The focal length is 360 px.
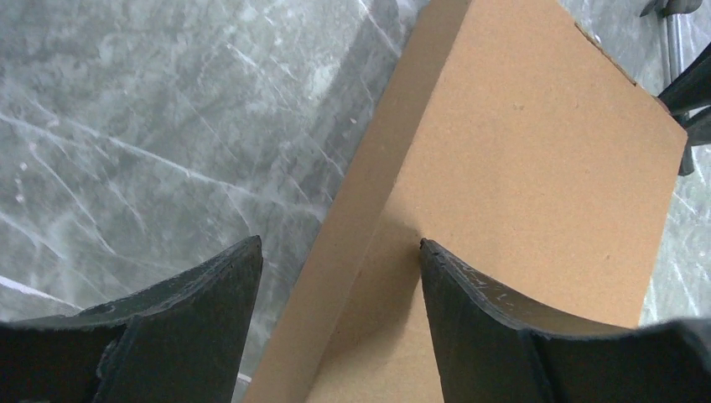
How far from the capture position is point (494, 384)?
0.071 meters

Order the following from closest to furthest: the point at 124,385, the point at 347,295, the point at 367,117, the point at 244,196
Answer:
the point at 124,385 → the point at 347,295 → the point at 244,196 → the point at 367,117

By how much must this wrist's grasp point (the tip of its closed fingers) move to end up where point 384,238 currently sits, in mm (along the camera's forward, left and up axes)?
(-7, -18, 4)

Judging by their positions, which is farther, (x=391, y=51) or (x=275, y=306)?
(x=391, y=51)

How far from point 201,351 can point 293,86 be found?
14.3cm

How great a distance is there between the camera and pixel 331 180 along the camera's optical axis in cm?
20.2

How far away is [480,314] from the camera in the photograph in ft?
0.257

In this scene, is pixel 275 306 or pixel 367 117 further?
pixel 367 117

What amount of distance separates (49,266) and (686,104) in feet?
1.335

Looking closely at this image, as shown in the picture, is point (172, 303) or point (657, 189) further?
point (657, 189)

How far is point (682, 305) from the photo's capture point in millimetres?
341

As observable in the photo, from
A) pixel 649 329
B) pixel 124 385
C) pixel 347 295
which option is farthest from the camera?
pixel 347 295

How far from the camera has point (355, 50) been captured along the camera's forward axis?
208mm

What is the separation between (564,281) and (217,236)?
17.8 cm

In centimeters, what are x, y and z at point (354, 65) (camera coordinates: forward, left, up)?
(20.8, 0.0, 8.0)

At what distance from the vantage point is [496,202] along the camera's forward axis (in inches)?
6.56

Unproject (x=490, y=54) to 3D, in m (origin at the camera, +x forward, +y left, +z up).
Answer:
(0.166, -0.063, 0.069)

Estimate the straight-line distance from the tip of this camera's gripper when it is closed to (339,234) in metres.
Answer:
0.014

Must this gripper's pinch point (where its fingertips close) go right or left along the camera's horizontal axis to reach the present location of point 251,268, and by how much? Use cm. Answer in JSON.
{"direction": "left", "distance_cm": 3.2}

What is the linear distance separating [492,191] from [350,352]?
94mm

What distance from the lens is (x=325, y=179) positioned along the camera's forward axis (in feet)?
0.657

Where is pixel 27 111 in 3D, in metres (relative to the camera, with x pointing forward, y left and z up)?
(0.148, 0.136, 0.038)

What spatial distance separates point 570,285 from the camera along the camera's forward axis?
187 millimetres

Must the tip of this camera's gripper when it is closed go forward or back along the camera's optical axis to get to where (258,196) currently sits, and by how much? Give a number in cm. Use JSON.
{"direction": "forward", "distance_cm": 3.6}

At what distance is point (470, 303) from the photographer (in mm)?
85

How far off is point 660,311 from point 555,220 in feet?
0.806

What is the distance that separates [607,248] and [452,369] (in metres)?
0.153
